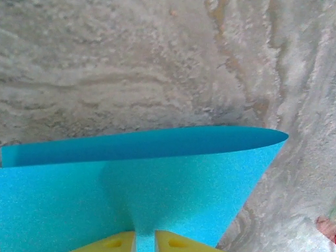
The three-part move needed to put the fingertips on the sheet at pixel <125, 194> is 0.2 inches to the left, 0.9 inches up and 0.1 inches back.
